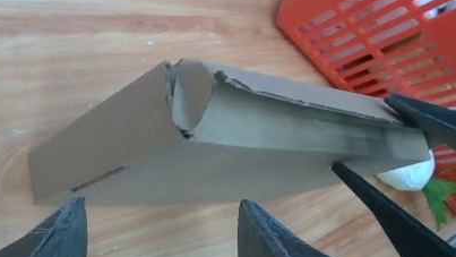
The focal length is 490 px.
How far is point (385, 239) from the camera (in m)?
0.486
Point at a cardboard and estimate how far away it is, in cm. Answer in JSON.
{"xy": [215, 134], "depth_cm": 17.2}
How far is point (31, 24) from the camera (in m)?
0.301
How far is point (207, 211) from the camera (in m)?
0.351
